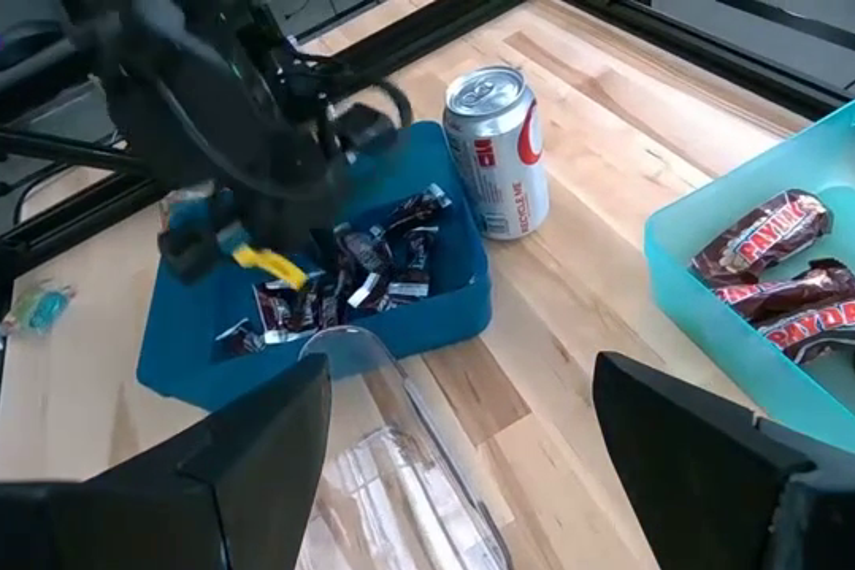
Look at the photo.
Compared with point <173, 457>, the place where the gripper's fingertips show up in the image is higher.
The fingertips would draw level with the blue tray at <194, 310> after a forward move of 298 mm.
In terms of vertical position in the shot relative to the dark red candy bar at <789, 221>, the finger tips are further down.
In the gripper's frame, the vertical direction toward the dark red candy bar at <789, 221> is down.
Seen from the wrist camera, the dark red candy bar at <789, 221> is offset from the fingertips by 224 mm to the right.
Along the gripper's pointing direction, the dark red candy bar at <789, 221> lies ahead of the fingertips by 225 mm.
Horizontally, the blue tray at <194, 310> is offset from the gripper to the left.
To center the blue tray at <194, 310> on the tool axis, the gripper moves 201 mm to the left and 114 mm down.
